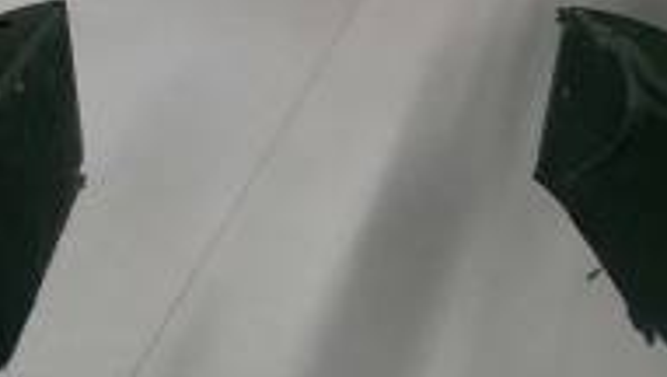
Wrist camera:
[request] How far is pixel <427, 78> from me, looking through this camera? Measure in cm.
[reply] 24.1
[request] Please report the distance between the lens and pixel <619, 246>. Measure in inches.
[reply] 4.0
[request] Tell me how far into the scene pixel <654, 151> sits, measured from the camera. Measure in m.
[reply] 0.091
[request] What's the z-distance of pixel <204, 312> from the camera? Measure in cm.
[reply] 18.4
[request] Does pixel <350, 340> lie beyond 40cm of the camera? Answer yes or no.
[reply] no
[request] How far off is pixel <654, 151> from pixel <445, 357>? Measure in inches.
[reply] 4.5
